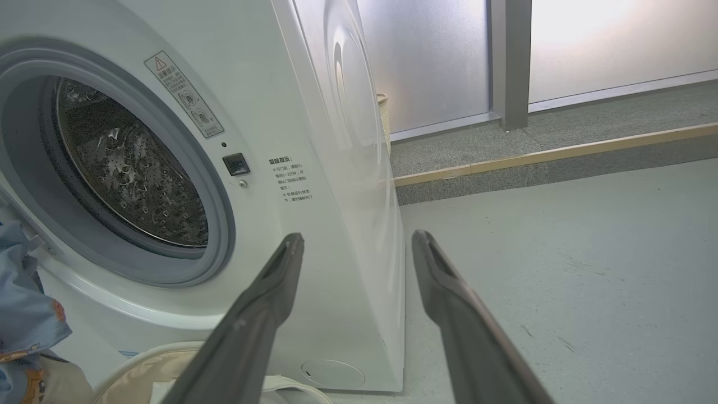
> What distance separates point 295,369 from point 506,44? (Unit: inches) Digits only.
43
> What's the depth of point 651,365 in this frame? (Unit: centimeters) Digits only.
42
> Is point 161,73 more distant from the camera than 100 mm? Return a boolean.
true
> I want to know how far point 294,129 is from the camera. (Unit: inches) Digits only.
9
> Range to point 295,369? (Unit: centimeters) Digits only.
46
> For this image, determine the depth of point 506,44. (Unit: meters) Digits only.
0.90
